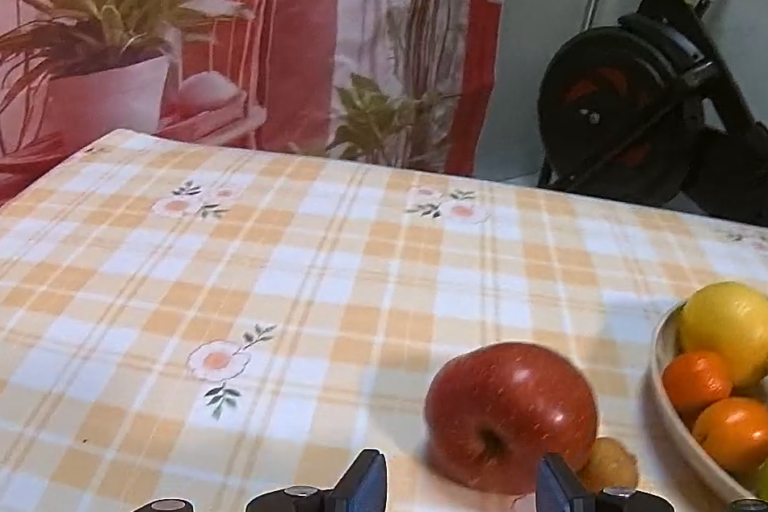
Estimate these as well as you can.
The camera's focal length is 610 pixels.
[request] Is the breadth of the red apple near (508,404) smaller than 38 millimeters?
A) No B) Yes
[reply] A
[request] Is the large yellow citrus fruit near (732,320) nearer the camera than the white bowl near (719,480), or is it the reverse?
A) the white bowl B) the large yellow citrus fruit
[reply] A
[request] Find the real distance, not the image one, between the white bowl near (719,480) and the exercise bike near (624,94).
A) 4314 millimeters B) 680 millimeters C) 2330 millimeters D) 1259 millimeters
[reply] D
